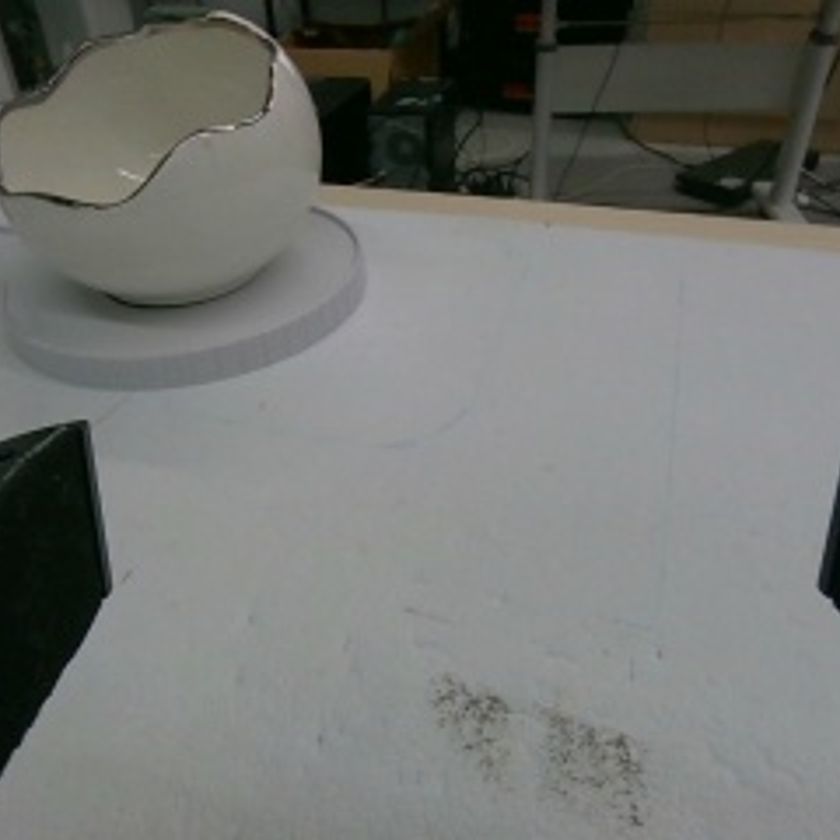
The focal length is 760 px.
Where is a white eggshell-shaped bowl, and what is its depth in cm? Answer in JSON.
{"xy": [110, 162], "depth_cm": 35.6}
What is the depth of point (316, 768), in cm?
17.4
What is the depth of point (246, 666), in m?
0.20
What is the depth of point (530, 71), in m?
2.60
